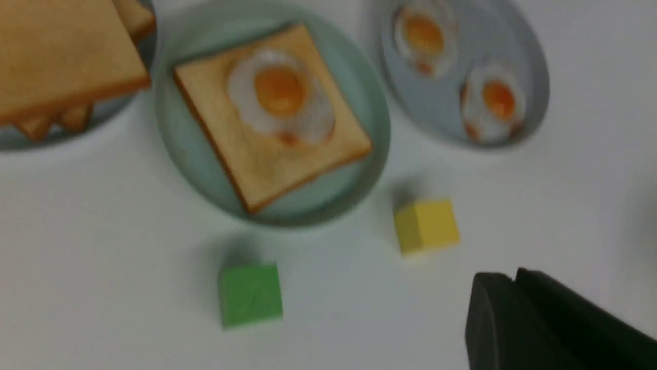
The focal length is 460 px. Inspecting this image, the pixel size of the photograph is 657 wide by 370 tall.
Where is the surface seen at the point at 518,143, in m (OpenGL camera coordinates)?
(0.177, 0.044, -0.439)

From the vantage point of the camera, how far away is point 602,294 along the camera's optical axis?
1.462ft

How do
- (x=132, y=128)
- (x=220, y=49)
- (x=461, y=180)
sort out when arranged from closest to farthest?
(x=132, y=128) < (x=220, y=49) < (x=461, y=180)

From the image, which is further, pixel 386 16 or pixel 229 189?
pixel 386 16

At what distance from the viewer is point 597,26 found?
0.563 metres

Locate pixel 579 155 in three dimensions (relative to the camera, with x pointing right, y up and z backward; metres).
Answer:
(0.262, 0.037, -0.490)

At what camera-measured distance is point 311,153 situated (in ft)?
1.186

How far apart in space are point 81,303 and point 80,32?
6.62 inches

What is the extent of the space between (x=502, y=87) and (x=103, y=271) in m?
0.388

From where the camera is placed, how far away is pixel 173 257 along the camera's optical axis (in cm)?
32.2

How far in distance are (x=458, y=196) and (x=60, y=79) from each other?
32.0cm

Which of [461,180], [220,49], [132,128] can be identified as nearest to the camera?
[132,128]

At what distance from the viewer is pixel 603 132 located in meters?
0.513

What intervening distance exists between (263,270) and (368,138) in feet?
0.516

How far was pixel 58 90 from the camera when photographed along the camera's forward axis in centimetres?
27.7

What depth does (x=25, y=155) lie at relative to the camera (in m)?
0.309

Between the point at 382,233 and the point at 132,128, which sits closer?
the point at 132,128

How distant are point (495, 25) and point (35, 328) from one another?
0.484 m

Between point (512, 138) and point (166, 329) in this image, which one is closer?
point (166, 329)

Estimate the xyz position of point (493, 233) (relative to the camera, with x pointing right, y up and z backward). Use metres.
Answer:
(0.147, -0.039, -0.423)

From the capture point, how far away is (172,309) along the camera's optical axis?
311mm

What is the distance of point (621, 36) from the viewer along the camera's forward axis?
574 mm

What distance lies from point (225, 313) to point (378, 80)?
9.06 inches
